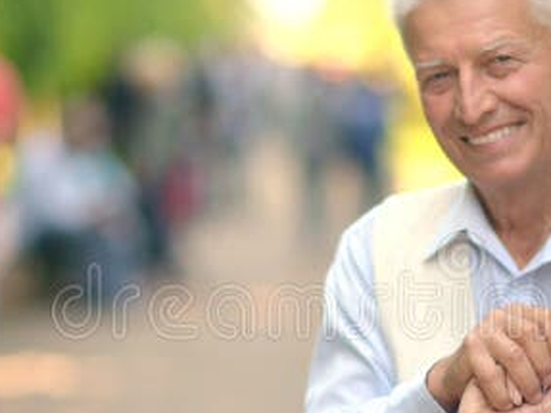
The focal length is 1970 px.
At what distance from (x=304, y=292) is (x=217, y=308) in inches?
40.6

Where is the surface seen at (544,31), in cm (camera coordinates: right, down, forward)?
(38, -25, 282)

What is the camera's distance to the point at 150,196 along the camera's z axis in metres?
19.5

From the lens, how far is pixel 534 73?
9.19 feet

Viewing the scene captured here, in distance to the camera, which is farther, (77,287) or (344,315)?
(77,287)

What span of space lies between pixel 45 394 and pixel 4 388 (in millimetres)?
322

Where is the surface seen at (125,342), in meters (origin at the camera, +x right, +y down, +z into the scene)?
(-1.19, 1.08, 15.61)

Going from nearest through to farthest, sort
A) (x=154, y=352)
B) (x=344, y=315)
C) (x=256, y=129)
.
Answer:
(x=344, y=315) < (x=154, y=352) < (x=256, y=129)

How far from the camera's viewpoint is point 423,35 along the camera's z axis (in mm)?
2846

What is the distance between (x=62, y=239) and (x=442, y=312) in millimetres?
14846

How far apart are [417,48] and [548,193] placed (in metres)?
0.28

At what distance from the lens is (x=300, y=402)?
42.0ft

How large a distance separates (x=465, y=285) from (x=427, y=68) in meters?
0.32

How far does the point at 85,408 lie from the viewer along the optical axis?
12194 mm

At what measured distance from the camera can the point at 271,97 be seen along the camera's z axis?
6125 centimetres

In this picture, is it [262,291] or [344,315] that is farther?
[262,291]

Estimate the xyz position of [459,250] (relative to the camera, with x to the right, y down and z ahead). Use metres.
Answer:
(0.27, 0.06, 2.84)

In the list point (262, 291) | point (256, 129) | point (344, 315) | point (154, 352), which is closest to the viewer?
point (344, 315)

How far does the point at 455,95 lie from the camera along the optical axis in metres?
2.82

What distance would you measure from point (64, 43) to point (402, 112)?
3193 cm

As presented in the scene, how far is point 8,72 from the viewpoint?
76.3 ft

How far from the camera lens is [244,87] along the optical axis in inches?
1624
